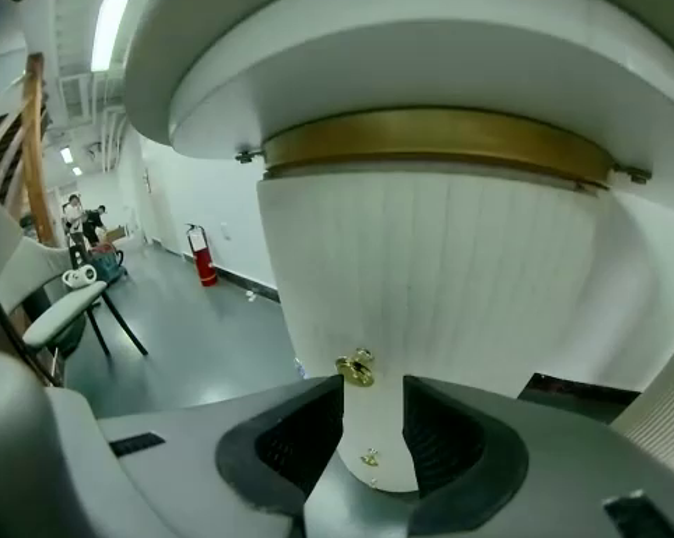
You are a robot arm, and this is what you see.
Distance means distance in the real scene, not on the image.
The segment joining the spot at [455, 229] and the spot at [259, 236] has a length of 118.7 centimeters.
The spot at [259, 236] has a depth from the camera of 114.6 centimeters.
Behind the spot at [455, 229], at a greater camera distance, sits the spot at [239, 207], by 108.7 centimeters.
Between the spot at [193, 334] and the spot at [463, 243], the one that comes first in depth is the spot at [463, 243].
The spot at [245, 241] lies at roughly 125.7 centimeters from the camera.
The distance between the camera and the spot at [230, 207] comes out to 122.1 centimeters.
